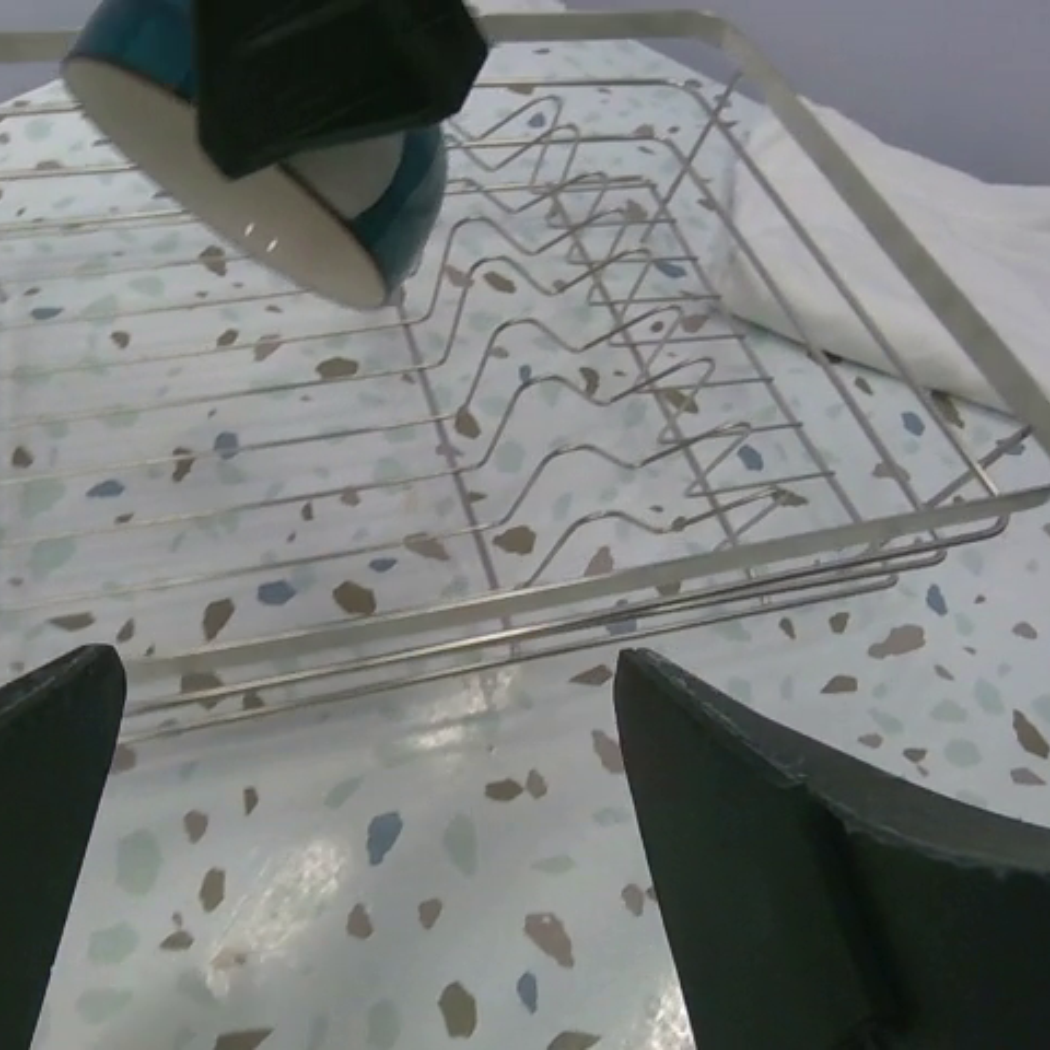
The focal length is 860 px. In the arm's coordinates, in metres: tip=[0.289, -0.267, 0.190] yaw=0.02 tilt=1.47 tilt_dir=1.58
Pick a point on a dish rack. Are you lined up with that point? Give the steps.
Dish rack: at (86, 432)
Spot straight below the gripper: (355, 906)
Gap right in the image ≈ -0.130 m
Gap up in the image ≈ 0.200 m
Image right, in the arm's axes = (cos(yaw), sin(yaw)) = (cos(0.02), sin(0.02)) = (1.000, 0.020)
Image up, in the arm's axes = (-sin(yaw), cos(yaw)) = (-0.020, 1.000)
Move = gap right · image right + gap up · image up = -0.130 · (1.000, 0.020) + 0.200 · (-0.020, 1.000) = (-0.134, 0.197) m
Target = tip + move = (0.289, -0.267) + (-0.134, 0.197) = (0.155, -0.070) m
Length of the move = √((-0.134)² + 0.197²) = 0.238 m
Lined up (within 0.02 m)? 0.238 ≥ 0.02, so no
